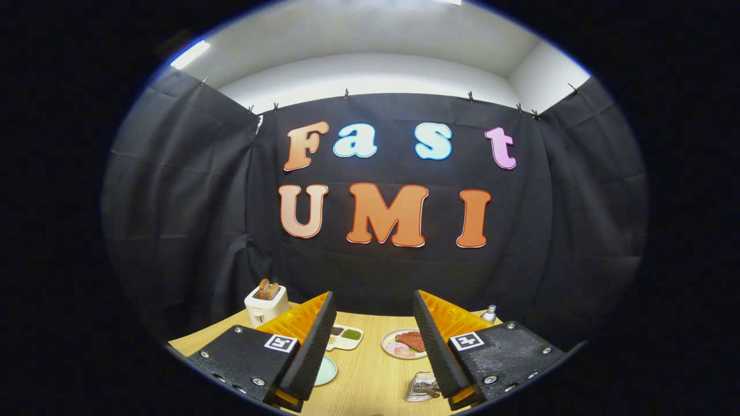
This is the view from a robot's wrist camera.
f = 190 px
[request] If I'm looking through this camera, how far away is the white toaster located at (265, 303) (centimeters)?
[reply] 47.2
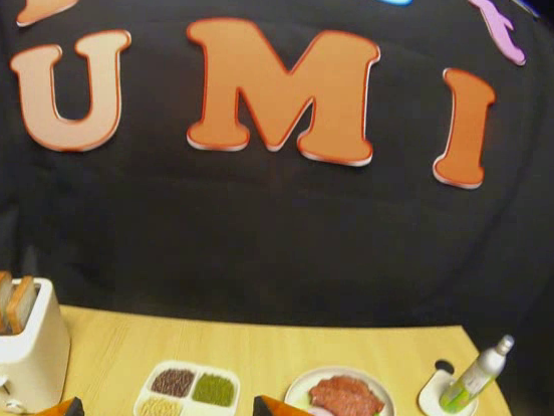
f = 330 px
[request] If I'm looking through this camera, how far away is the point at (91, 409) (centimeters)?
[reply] 35.3
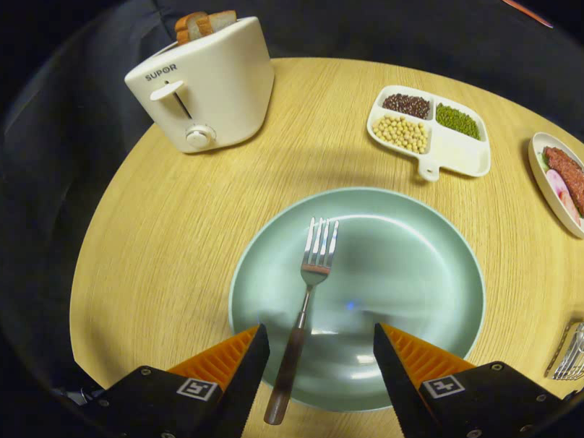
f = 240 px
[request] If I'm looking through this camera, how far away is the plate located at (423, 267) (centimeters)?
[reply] 17.4
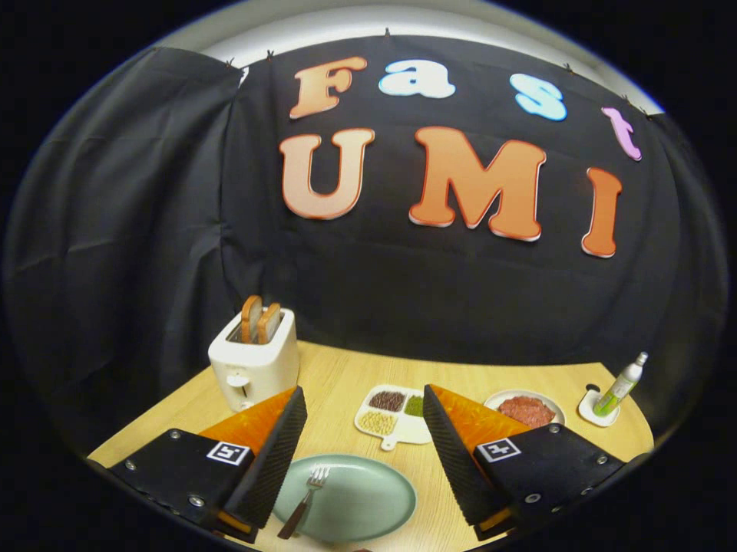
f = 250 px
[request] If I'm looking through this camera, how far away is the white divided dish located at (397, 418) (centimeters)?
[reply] 38.8
